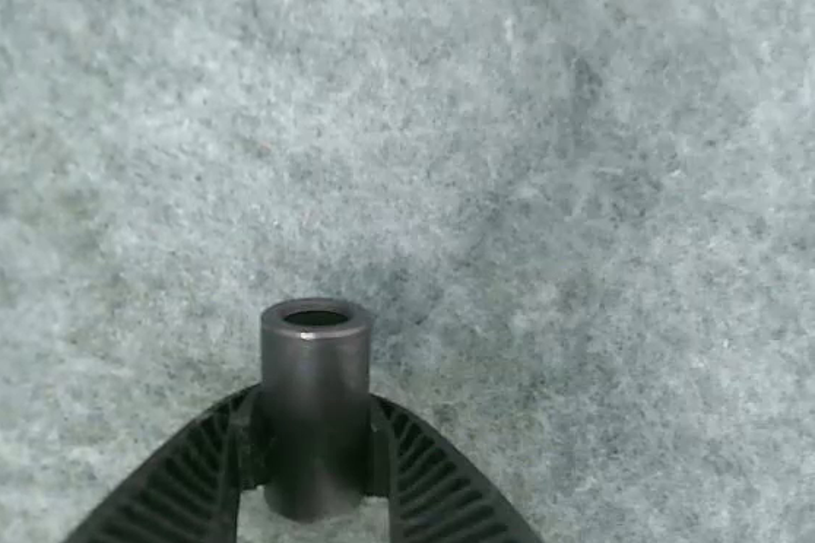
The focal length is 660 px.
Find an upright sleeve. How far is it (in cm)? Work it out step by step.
Location: (314, 371)
Endpoints: (316, 298), (316, 520)
Size in pixels = 520 - 298 = 222 px
Physical size ~ 3.9 cm
Distance from the camera = focal length * physical size / size in pixels = 660 * 3.9 / 222 = 11.6 cm
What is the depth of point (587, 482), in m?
0.147
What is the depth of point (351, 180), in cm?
14.0
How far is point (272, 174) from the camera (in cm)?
13.7
